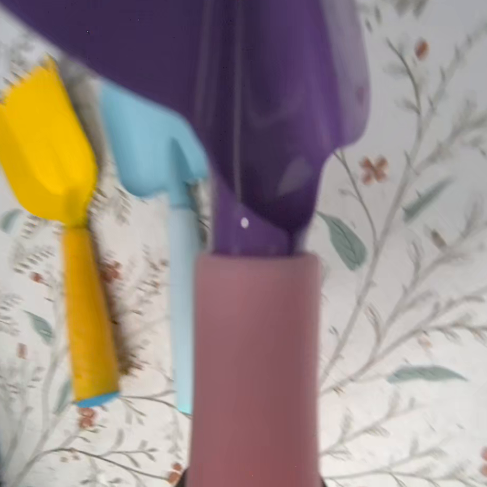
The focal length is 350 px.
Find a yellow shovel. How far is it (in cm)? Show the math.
Pixel: (34, 131)
Opposite edges: (18, 82), (118, 380)
Apparent span = sqrt((118 - 18)**2 + (380 - 82)**2) = 314 px
Real span ~ 19.3 cm
Distance = focal length * real span / apparent span = 350 * 19.3 / 314 = 21.5 cm
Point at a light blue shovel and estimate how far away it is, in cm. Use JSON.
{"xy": [156, 147], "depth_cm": 21.4}
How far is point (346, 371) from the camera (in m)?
0.183
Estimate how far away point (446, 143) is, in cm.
17.0
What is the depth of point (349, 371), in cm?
18.2
